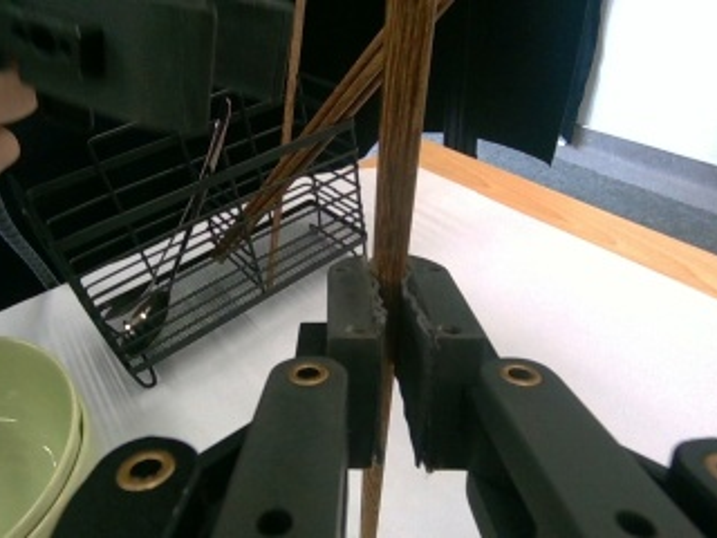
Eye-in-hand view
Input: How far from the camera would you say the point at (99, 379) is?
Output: 33.5 cm.
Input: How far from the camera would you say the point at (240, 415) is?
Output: 30.4 cm.
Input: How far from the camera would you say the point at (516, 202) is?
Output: 49.7 cm.
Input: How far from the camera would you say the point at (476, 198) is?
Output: 47.7 cm.
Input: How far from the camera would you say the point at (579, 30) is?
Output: 119.9 cm.
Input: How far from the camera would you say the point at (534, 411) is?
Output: 6.3 cm.
